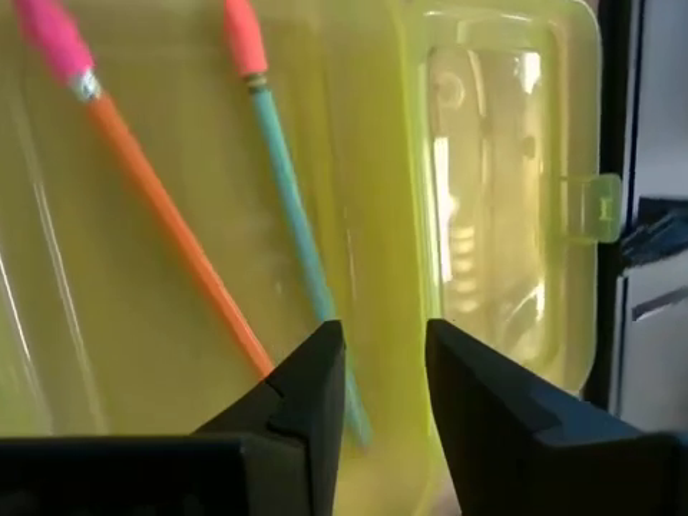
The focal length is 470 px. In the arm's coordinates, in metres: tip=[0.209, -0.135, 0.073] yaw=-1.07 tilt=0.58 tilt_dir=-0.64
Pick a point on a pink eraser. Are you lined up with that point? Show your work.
Pink eraser: at (58, 39)
Where the gripper would land: (262, 281)
Offset right in the image ≈ -0.064 m
Offset up in the image ≈ 0.075 m
Image right, in the arm's axes = (cos(yaw), sin(yaw)) = (cos(-1.07), sin(-1.07)) = (0.480, -0.877)
Image up, in the arm's axes = (-sin(yaw), cos(yaw)) = (0.877, 0.480)
Move = offset right × image right + offset up × image up = -0.064 × (0.480, -0.877) + 0.075 × (0.877, 0.480) = (0.035, 0.092) m
Target = tip + move = (0.209, -0.135) + (0.035, 0.092) = (0.244, -0.043) m
Distance to move = √(0.035² + 0.092²) = 0.098 m
Lined up (within 0.02 m)? 0.098 ≥ 0.02, so no
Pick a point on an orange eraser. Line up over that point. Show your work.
Orange eraser: at (288, 201)
Where the gripper would land: (262, 281)
Offset right in the image ≈ 0.009 m
Offset up in the image ≈ 0.031 m
Image right, in the arm's axes = (cos(yaw), sin(yaw)) = (cos(-1.07), sin(-1.07)) = (0.480, -0.877)
Image up, in the arm's axes = (-sin(yaw), cos(yaw)) = (0.877, 0.480)
Move = offset right × image right + offset up × image up = 0.009 × (0.480, -0.877) + 0.031 × (0.877, 0.480) = (0.032, 0.007) m
Target = tip + move = (0.209, -0.135) + (0.032, 0.007) = (0.241, -0.128) m
Distance to move = √(0.032² + 0.007²) = 0.033 m
Lined up to begin with (within 0.02 m)? 0.033 ≥ 0.02, so no
